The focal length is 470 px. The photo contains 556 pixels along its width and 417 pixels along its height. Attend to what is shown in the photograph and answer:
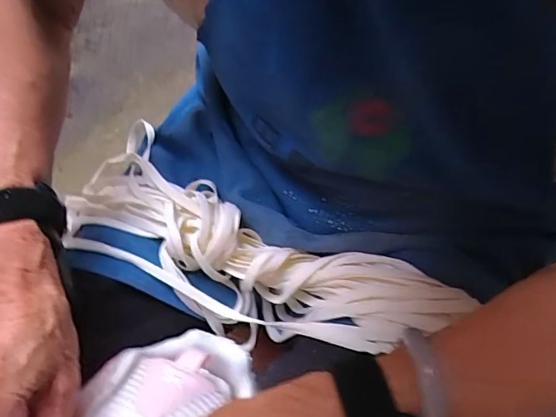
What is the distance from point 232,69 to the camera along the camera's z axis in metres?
0.32

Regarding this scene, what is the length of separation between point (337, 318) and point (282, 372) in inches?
2.10

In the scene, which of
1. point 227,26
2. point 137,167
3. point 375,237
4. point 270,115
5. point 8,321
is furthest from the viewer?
point 137,167

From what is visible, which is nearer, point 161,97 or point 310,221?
point 310,221

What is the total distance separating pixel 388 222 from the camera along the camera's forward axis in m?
0.35

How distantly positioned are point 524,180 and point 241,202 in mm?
201

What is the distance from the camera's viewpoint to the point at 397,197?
1.121ft

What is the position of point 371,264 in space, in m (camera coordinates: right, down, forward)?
(0.068, 0.041, 0.342)

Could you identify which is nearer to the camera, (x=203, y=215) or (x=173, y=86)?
(x=203, y=215)

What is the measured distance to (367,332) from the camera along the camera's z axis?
314 millimetres

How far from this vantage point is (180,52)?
123.9cm

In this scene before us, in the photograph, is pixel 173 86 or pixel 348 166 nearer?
pixel 348 166

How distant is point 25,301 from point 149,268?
12.2 centimetres

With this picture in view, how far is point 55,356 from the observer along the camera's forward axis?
0.773 ft

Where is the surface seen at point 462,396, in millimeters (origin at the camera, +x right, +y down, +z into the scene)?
(76, 78, 192)

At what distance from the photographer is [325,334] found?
1.072 ft

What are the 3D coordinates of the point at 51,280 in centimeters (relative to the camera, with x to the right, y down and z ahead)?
(-12.1, 3.8, 25.0)

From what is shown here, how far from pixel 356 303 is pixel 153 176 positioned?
0.20 m

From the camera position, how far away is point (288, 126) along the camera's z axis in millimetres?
312

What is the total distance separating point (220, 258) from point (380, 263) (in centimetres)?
11.8

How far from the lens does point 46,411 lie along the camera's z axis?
0.23 metres

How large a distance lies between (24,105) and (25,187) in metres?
0.06

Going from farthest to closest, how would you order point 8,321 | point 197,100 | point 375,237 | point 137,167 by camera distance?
point 197,100
point 137,167
point 375,237
point 8,321
